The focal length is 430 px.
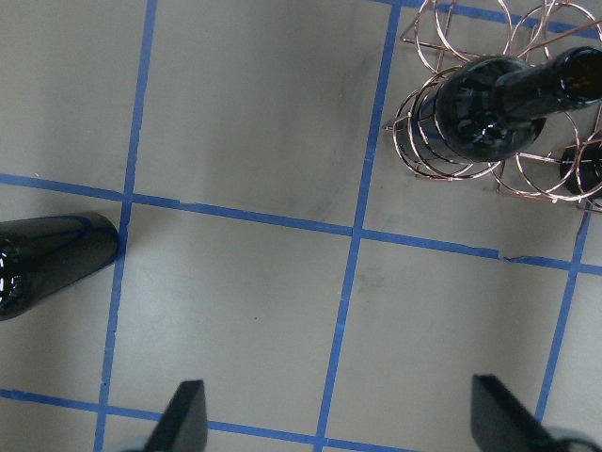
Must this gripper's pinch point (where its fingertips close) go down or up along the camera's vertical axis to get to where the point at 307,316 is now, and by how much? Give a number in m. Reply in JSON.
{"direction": "down", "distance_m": 0.042}

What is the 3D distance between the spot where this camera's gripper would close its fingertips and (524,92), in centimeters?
18.5

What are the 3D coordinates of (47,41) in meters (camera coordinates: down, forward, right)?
(-0.185, 0.440, -0.264)

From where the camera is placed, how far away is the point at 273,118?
0.449 meters

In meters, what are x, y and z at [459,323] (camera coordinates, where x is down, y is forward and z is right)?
(0.109, 0.473, 0.166)

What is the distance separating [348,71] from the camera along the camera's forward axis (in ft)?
1.455

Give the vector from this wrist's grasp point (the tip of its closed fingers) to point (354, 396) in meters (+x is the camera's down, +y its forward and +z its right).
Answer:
(0.133, 0.323, 0.042)

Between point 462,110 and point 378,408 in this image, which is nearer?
point 462,110

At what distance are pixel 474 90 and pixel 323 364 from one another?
32.5 cm

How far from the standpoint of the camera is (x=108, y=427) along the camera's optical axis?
48.6cm

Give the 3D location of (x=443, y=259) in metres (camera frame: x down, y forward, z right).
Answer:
(0.039, 0.465, 0.146)

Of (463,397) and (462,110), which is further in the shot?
(463,397)

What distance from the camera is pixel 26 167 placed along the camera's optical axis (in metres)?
0.454

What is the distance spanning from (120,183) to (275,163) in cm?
16.3

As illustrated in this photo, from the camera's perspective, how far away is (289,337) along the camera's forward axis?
18.69 inches

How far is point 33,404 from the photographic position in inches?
19.03

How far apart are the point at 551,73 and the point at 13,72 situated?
48.7cm

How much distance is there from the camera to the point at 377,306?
47.1cm

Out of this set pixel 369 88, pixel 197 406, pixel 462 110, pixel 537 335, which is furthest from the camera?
pixel 537 335

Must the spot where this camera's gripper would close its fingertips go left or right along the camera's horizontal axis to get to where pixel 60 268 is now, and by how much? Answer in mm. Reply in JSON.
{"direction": "left", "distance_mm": 207}

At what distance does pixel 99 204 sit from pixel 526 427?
45.0cm

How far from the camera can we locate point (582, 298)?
0.470 m

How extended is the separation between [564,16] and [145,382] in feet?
1.925

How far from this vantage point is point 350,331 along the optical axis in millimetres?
474

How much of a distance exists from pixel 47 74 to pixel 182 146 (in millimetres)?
154

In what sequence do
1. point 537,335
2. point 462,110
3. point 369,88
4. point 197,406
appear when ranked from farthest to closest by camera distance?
point 537,335, point 369,88, point 462,110, point 197,406
